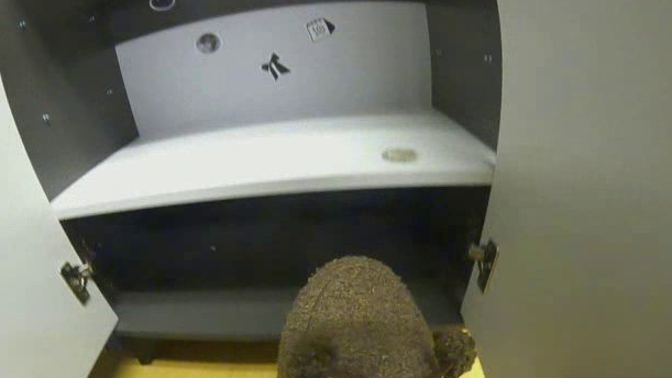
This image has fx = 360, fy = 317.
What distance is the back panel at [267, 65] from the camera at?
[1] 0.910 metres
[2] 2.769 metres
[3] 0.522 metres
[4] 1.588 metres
3

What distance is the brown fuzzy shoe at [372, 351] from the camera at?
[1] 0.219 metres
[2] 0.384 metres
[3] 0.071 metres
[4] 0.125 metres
4

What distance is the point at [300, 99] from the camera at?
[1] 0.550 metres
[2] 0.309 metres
1

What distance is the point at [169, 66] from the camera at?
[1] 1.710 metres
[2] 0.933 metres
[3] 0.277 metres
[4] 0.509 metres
4

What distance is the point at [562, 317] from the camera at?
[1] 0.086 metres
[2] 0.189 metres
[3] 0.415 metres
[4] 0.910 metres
2

